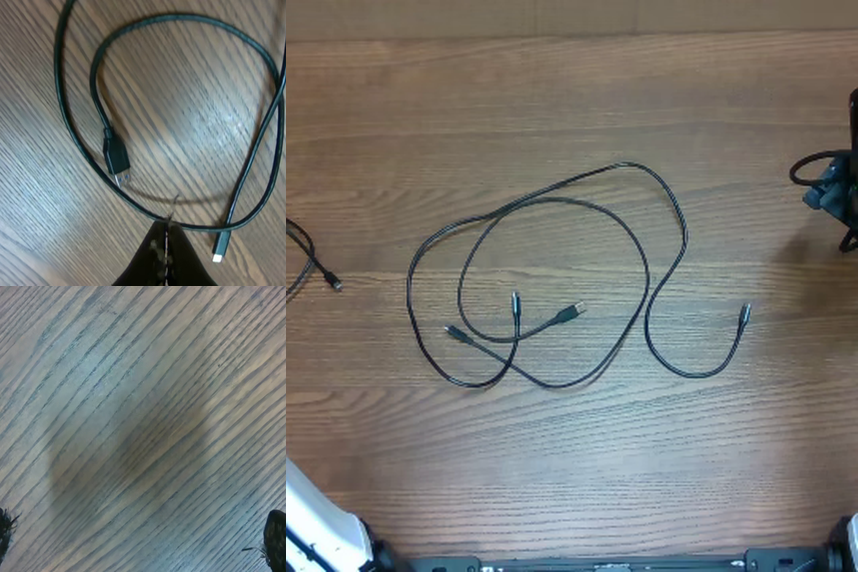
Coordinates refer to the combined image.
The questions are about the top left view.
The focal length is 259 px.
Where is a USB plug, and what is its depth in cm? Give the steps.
Position in the image: (116, 157)
Edge pixels: (104, 157), (127, 152)
Apparent size = sqrt((127 - 104)**2 + (157 - 152)**2) = 24 px
Physical size ~ 1.8 cm
Depth = focal length * physical size / apparent size = 259 * 1.8 / 24 = 19.4 cm
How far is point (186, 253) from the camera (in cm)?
6.8
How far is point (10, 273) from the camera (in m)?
0.23
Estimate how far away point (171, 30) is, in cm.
17.8
